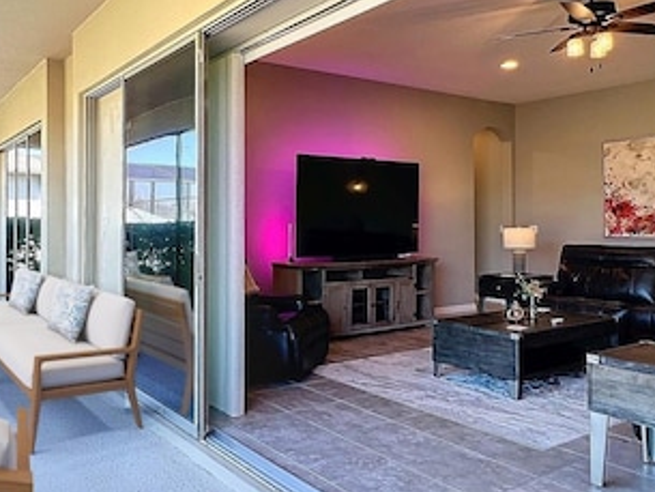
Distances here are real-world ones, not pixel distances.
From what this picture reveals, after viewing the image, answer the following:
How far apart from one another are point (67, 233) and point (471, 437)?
387cm

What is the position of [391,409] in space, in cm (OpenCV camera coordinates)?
(37, 105, 408)

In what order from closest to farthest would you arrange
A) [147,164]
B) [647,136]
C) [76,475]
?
1. [76,475]
2. [147,164]
3. [647,136]

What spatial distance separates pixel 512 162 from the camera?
8.58m

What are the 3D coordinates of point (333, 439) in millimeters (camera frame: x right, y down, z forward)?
(-4, 1086, 3485)

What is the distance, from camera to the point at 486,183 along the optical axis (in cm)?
876

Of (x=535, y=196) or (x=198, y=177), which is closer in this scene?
(x=198, y=177)

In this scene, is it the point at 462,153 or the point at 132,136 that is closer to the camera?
the point at 132,136

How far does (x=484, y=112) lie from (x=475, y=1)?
3.84m

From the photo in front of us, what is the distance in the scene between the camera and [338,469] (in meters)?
3.08

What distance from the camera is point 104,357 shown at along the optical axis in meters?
3.41

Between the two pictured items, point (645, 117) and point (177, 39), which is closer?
point (177, 39)

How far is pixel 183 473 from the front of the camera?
9.72ft

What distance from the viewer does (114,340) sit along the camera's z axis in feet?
11.5

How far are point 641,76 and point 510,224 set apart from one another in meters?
2.35

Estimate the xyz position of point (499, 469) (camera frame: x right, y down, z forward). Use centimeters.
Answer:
(80, 110, 324)

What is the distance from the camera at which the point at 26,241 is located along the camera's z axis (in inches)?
268

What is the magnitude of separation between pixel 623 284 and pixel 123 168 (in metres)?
5.04

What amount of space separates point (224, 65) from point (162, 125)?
56 cm

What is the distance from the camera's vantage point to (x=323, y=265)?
19.6 ft

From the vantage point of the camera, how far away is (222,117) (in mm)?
3769

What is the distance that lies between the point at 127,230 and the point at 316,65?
2.94 m

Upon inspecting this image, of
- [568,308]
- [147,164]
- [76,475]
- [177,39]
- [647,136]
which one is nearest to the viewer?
[76,475]
